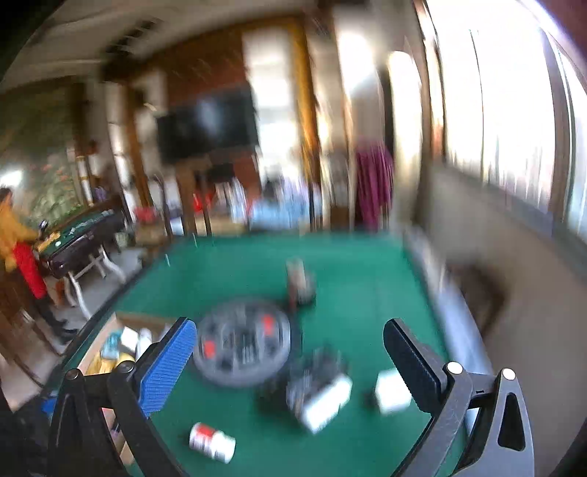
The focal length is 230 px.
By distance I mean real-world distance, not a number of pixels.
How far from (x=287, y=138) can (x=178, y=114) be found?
1.237 metres

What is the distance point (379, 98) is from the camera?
1455 millimetres

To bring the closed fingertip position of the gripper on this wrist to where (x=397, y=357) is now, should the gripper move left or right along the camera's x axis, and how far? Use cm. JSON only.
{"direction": "right", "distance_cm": 4.8}

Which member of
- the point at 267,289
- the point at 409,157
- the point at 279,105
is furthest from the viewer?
the point at 279,105

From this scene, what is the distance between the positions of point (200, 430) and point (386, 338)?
272 mm

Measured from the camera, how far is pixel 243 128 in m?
1.925

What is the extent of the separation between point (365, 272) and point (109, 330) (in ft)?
2.015

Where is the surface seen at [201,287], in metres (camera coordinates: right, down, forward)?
(-0.217, 0.084, 0.520)

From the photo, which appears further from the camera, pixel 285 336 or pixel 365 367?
pixel 285 336

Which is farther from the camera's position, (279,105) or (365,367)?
(279,105)

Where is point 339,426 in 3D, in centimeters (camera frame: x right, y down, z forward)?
(6.6, 23.0, 23.0)

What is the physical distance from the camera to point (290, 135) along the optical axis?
6.683ft

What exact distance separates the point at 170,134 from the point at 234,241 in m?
2.163

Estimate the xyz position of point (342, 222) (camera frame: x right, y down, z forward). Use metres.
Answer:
(0.320, -0.192, 1.354)

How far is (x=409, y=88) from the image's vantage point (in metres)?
1.244

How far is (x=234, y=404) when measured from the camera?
27.0 centimetres

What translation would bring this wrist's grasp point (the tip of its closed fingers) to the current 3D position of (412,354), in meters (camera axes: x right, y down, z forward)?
(0.049, 0.005, -0.054)

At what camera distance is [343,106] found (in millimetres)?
1733

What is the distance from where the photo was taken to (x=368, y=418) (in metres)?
0.232

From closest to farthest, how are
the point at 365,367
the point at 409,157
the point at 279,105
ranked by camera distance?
1. the point at 365,367
2. the point at 409,157
3. the point at 279,105

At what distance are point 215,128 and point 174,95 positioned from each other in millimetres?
778

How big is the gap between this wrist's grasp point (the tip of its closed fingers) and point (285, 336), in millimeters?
273

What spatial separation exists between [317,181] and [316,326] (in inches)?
78.27

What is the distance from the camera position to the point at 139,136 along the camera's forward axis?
7.023 feet

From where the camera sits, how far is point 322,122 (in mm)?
1858

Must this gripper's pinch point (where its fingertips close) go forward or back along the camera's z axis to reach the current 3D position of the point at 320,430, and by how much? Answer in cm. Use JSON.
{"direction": "forward", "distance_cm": 9.9}

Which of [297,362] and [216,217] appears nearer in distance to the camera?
[297,362]
